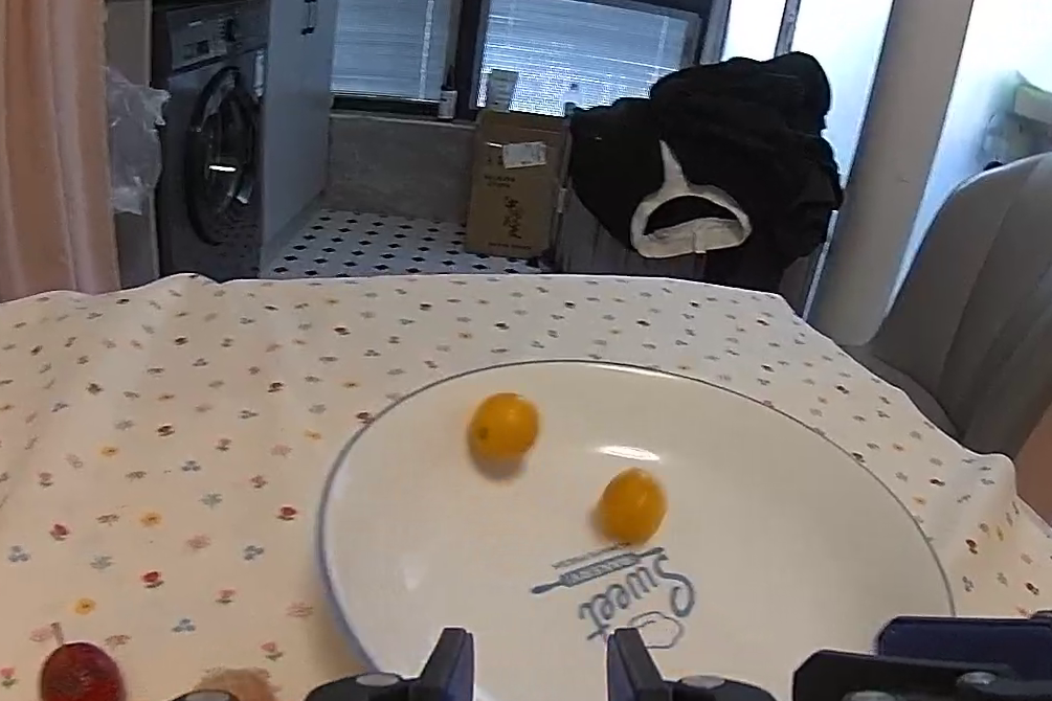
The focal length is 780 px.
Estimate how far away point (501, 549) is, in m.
0.271
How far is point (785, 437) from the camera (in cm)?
30.8
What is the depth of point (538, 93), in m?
2.544
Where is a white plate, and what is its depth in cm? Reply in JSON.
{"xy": [781, 555], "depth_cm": 28.5}
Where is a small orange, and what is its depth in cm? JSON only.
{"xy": [630, 506], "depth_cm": 27.9}
